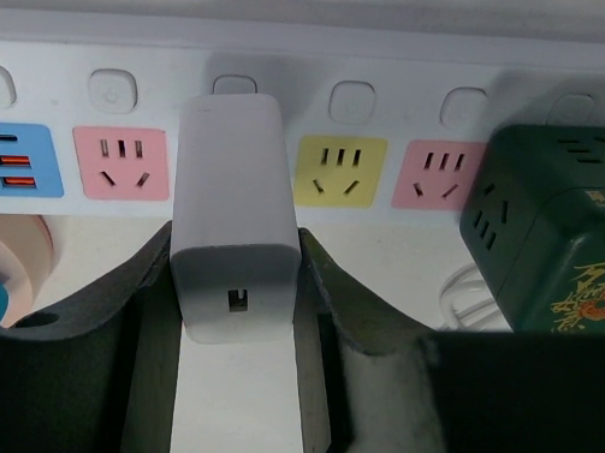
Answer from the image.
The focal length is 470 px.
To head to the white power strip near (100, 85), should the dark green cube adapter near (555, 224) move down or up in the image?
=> up
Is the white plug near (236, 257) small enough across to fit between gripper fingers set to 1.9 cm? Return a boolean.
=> false
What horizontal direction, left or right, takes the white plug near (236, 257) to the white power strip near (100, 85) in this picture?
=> left
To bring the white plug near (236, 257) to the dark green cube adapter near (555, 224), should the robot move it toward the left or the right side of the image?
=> right
